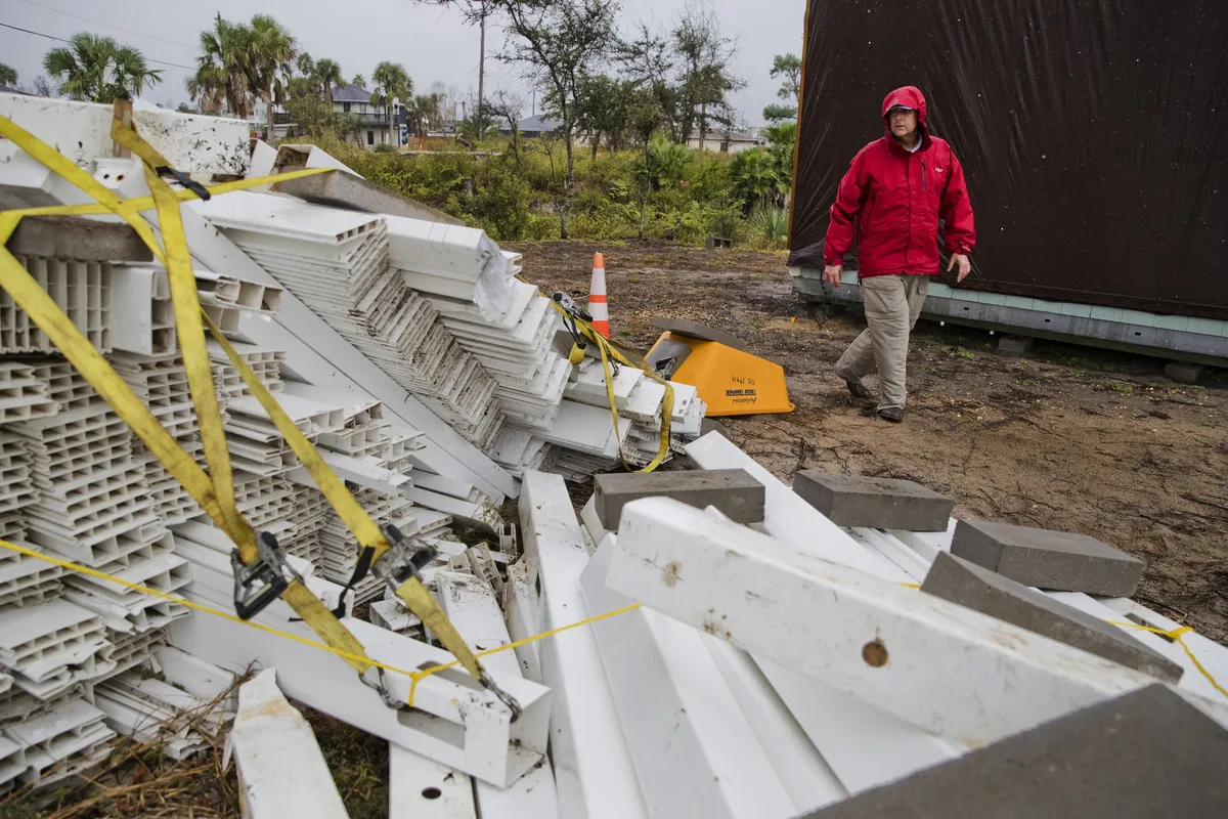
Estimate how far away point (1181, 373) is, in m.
7.262
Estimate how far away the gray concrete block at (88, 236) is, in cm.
182.8
